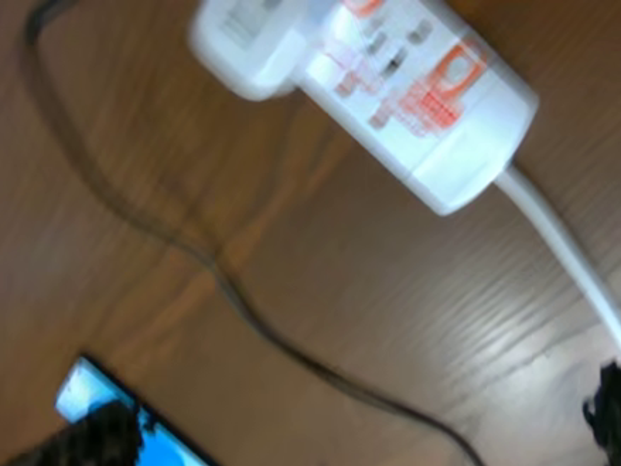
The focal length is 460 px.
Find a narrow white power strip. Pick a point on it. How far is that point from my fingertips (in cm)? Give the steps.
Where the fingertips would meet: pixel (345, 421), depth: about 9.5 cm
Narrow white power strip: pixel (386, 58), depth: about 21.0 cm
Forward = object depth - fingertip depth = 21.0 - 9.5 = 11.5 cm
Right of the fingertips: about 1.9 cm
Down from the fingertips: about -12.4 cm
Distance = sqrt(forward^2 + right^2 + down^2) = sqrt(11.5^2 + 1.9^2 + (-12.4)^2) = 17.0 cm
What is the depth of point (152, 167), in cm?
29.7
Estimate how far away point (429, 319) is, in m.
0.281
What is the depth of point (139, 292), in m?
0.338
